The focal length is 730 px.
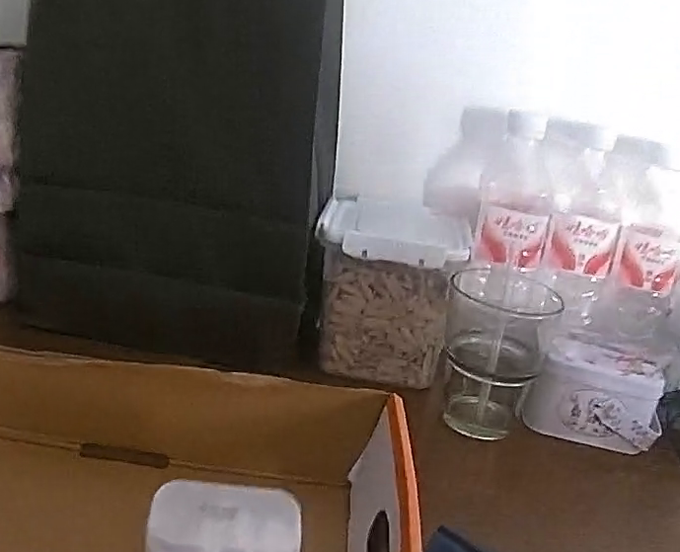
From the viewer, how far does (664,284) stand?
0.587m

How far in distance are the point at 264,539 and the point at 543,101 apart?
0.464 m

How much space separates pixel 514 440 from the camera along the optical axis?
0.542 metres

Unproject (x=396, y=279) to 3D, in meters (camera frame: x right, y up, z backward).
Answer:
(0.043, -0.003, -0.560)

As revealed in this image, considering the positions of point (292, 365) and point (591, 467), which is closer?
point (591, 467)

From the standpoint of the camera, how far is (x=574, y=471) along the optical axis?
512 mm

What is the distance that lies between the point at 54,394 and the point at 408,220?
0.313 meters

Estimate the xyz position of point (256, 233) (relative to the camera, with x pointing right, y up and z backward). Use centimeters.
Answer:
(-6.4, 3.3, -56.0)

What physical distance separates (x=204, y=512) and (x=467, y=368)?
296 millimetres

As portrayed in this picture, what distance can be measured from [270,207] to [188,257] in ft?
0.270

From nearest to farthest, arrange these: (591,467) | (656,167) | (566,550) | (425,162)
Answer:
(566,550)
(591,467)
(656,167)
(425,162)

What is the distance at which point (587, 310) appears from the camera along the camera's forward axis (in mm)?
595

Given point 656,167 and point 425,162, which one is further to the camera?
point 425,162

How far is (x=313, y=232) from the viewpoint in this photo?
563 mm

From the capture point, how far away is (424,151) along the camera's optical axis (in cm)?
63.9

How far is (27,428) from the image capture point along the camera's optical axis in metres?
0.443

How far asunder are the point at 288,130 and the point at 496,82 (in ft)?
0.660

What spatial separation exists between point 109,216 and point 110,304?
3.01 inches

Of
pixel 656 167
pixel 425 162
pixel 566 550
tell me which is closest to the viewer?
pixel 566 550

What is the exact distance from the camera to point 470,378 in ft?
1.788

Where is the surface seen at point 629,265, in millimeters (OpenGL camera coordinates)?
(246, 14, -589)

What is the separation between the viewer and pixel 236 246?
566 millimetres
